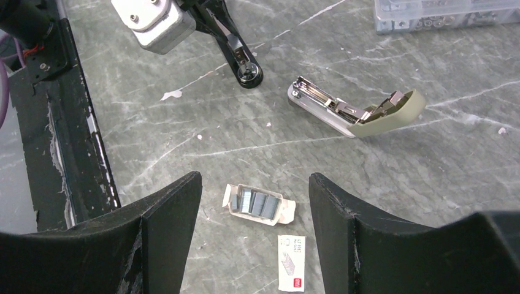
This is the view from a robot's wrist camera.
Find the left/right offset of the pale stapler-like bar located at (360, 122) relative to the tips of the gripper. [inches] right: 4.2in
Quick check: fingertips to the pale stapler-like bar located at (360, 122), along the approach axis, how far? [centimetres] approx. 11.9cm
